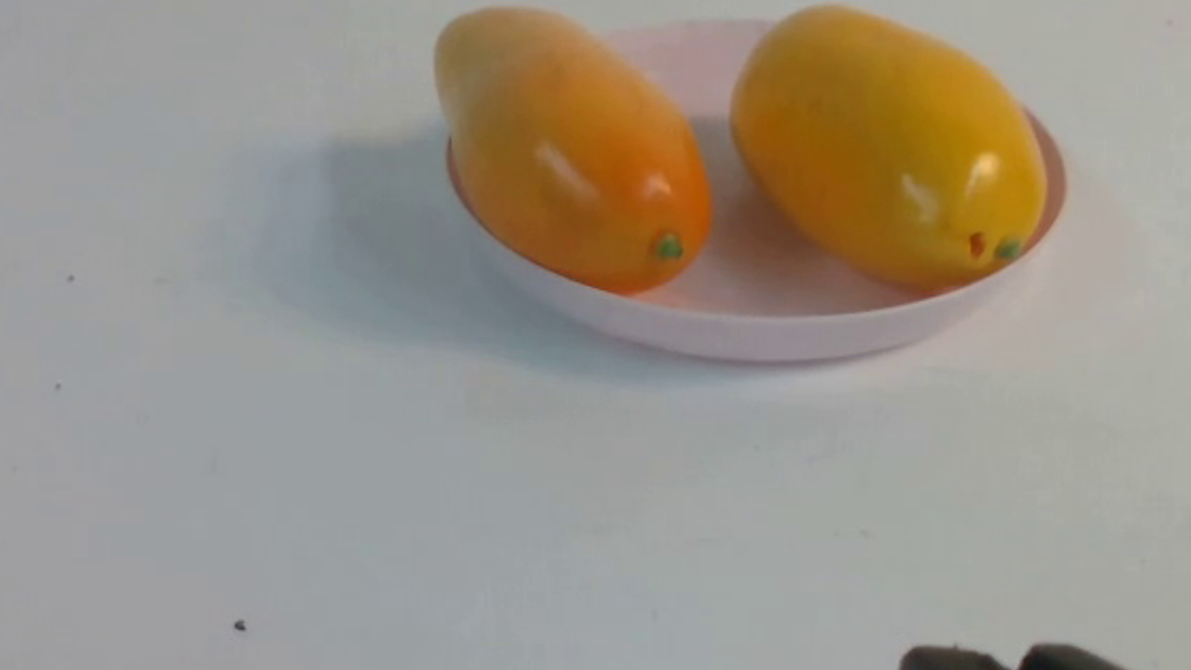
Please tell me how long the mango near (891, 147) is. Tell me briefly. Best guess, 9.9 cm.
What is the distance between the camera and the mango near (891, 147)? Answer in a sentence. It's 33.8 cm away.
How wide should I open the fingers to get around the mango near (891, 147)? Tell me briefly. Around 6.6 cm across.
